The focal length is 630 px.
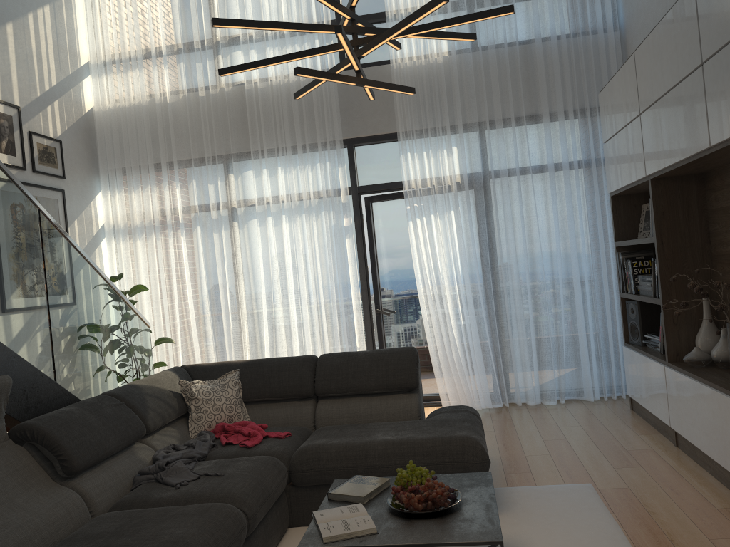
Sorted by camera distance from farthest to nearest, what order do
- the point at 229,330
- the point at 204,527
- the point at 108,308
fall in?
the point at 229,330, the point at 108,308, the point at 204,527

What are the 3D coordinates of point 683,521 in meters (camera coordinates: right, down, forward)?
(1.45, 1.13, 2.87)

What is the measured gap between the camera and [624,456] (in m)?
3.85

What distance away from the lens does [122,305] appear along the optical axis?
398 centimetres

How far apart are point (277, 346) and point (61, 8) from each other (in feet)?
11.8

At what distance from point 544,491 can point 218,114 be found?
13.7 ft

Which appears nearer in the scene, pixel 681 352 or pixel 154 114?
pixel 681 352

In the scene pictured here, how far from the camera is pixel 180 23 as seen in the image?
5715mm

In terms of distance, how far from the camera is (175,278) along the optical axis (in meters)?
5.75

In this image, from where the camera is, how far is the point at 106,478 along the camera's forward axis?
282cm

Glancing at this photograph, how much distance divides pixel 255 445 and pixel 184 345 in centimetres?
265

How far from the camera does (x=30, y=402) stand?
299 cm

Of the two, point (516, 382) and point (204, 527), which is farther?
point (516, 382)

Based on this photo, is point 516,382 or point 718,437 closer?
point 718,437

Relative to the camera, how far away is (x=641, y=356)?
4431 mm

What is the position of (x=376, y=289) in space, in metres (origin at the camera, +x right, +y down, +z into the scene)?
(0.11, 0.15, 5.97)

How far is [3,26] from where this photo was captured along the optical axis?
4848 mm

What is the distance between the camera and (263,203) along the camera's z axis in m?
5.66

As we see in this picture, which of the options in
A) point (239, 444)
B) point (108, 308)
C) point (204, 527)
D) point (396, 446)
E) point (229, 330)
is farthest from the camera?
point (229, 330)

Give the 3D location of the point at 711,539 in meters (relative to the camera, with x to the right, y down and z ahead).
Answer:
(1.46, 1.12, 2.67)

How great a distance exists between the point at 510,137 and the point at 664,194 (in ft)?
5.59

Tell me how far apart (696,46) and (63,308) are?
3.44 m

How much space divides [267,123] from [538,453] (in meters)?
3.54
